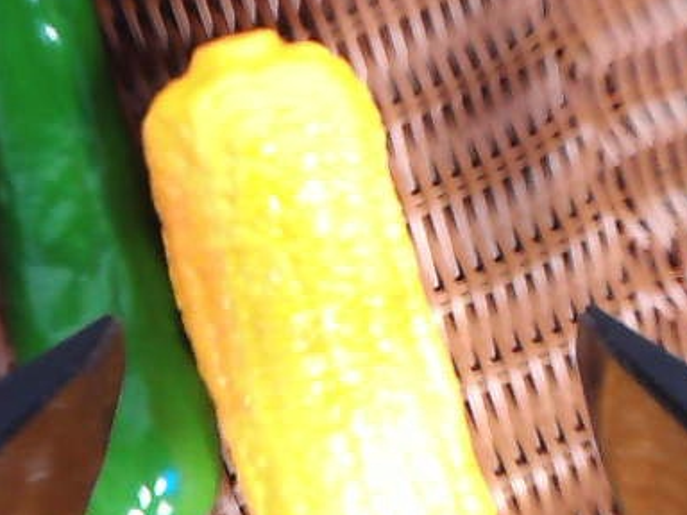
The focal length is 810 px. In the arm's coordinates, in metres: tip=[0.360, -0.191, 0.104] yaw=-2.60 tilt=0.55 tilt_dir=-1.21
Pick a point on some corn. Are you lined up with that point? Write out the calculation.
Corn: at (305, 335)
Where the gripper would land: (346, 327)
Offset right in the picture ≈ -0.008 m
Offset up in the picture ≈ -0.001 m
Picture right, in the arm's axes = (cos(yaw), sin(yaw)) = (cos(-2.60), sin(-2.60)) = (-0.857, -0.516)
Picture up, in the arm's axes = (-sin(yaw), cos(yaw)) = (0.516, -0.857)
Move = offset right × picture right + offset up × picture up = -0.008 × (-0.857, -0.516) + (-0.001) × (0.516, -0.857) = (0.006, 0.005) m
Target = tip + move = (0.360, -0.191) + (0.006, 0.005) = (0.366, -0.186) m
Length of the move = √(0.006² + 0.005²) = 0.008 m
Lined up (within 0.02 m)? 0.008 < 0.02, so yes
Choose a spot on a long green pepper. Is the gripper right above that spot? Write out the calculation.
Long green pepper: at (36, 120)
Where the gripper would land: (346, 327)
Offset right in the picture ≈ -0.058 m
Offset up in the picture ≈ 0.040 m
Picture right, in the arm's axes = (cos(yaw), sin(yaw)) = (cos(-2.60), sin(-2.60)) = (-0.857, -0.516)
Picture up, in the arm's axes = (-sin(yaw), cos(yaw)) = (0.516, -0.857)
Move = offset right × picture right + offset up × picture up = -0.058 × (-0.857, -0.516) + 0.040 × (0.516, -0.857) = (0.070, -0.004) m
Target = tip + move = (0.360, -0.191) + (0.070, -0.004) = (0.430, -0.195) m
Length of the move = √(0.070² + (-0.004)²) = 0.070 m
Lined up (within 0.02 m)? 0.070 ≥ 0.02, so no
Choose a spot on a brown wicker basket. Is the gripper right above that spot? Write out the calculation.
Brown wicker basket: at (627, 154)
Where the gripper would land: (346, 327)
Offset right in the picture ≈ 0.073 m
Offset up in the picture ≈ 0.039 m
Picture right, in the arm's axes = (cos(yaw), sin(yaw)) = (cos(-2.60), sin(-2.60)) = (-0.857, -0.516)
Picture up, in the arm's axes = (-sin(yaw), cos(yaw)) = (0.516, -0.857)
Move = offset right × picture right + offset up × picture up = 0.073 × (-0.857, -0.516) + 0.039 × (0.516, -0.857) = (-0.042, -0.071) m
Target = tip + move = (0.360, -0.191) + (-0.042, -0.071) = (0.318, -0.262) m
Length of the move = √((-0.042)² + (-0.071)²) = 0.082 m
Lined up (within 0.02 m)? 0.082 ≥ 0.02, so no
